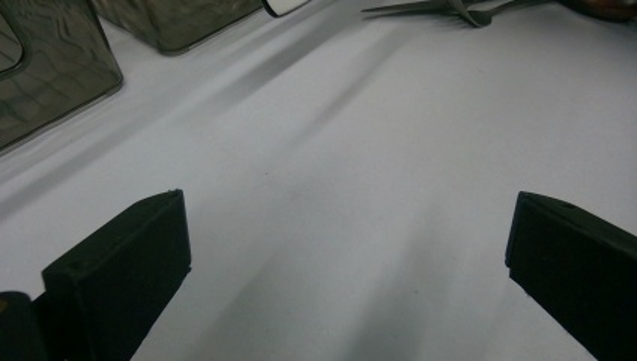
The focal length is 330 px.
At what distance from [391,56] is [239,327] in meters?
0.19

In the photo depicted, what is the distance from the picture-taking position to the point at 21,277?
0.378 ft

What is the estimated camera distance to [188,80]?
0.606ft

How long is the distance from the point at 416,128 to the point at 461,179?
3.8 centimetres

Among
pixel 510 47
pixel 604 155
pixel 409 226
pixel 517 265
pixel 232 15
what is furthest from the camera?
pixel 510 47

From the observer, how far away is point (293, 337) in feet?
0.37

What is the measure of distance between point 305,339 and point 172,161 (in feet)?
0.32

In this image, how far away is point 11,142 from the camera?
0.14 meters

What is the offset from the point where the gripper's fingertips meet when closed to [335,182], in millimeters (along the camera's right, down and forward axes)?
(-2, -6, 40)

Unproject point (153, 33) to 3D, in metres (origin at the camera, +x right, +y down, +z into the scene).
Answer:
(-0.095, -0.084, 0.186)

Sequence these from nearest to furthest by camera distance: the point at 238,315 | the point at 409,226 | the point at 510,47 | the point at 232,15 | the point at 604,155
1. the point at 238,315
2. the point at 409,226
3. the point at 604,155
4. the point at 232,15
5. the point at 510,47

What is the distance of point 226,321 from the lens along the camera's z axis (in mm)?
114

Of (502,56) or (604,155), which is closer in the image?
(604,155)

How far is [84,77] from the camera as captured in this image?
0.16 meters

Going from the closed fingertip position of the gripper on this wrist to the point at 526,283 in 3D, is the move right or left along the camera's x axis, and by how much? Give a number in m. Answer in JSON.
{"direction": "right", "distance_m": 0.041}

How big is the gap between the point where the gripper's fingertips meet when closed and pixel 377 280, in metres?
0.04

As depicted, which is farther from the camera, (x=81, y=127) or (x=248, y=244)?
(x=81, y=127)

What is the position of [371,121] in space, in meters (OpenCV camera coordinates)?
(0.029, -0.033, 0.180)

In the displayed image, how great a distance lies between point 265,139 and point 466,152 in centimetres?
10.6

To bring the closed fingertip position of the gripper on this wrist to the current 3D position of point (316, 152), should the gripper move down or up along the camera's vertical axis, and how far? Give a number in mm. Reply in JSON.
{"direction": "up", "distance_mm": 21}

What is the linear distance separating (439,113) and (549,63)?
0.375ft

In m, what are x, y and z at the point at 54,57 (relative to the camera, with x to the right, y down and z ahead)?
(-0.116, -0.054, 0.142)

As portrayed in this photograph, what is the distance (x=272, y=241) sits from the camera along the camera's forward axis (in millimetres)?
133

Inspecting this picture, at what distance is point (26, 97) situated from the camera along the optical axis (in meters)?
0.14

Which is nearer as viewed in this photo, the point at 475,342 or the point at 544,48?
the point at 475,342

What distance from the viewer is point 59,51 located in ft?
0.47

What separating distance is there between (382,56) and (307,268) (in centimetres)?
15.5
